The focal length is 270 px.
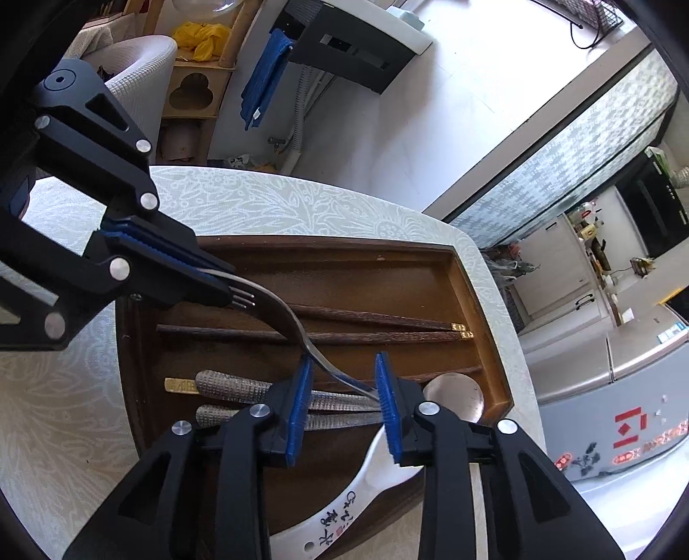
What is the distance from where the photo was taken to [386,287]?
20.2 cm

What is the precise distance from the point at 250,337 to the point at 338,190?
173mm

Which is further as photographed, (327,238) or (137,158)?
(327,238)

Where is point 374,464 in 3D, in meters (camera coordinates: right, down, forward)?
(0.016, 0.090, 0.115)

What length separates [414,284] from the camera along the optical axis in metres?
0.219

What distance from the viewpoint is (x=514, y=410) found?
0.248m

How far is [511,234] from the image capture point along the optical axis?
4.738ft

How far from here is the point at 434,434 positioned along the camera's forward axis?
6.3 cm

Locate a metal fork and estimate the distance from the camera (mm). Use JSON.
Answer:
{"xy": [284, 315], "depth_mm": 109}

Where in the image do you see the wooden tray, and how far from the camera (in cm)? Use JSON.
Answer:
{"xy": [430, 284], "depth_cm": 23.3}

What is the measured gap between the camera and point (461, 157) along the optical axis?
0.517 metres

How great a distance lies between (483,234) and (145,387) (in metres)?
1.418

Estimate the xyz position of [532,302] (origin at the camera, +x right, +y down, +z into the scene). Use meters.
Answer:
(1.454, 0.091, 1.660)

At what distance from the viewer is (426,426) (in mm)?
68

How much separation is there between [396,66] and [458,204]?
46.7 cm

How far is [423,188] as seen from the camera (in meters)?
0.620

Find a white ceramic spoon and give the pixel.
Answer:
(366, 487)

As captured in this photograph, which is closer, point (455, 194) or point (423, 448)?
point (423, 448)

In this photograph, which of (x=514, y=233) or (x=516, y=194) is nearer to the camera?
(x=516, y=194)

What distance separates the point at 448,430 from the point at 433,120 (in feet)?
2.325
